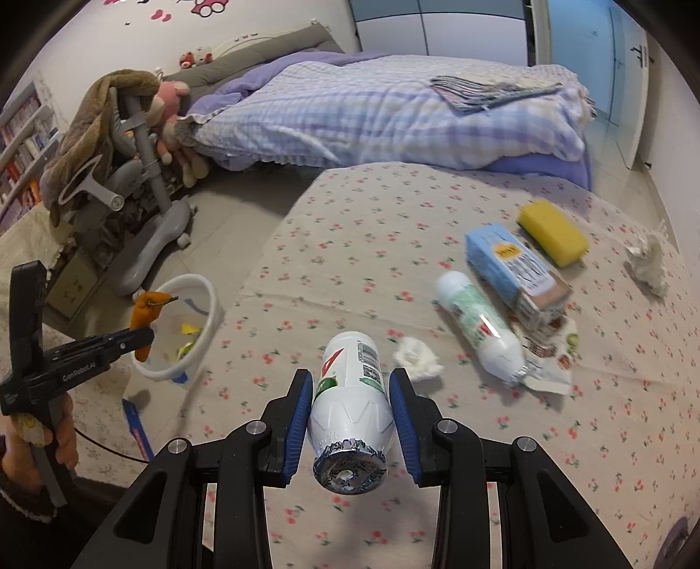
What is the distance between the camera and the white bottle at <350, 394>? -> 0.099 m
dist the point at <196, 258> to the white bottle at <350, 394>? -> 1.080 m
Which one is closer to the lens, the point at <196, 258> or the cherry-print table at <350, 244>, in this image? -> the cherry-print table at <350, 244>
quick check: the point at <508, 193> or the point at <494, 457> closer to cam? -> the point at <494, 457>
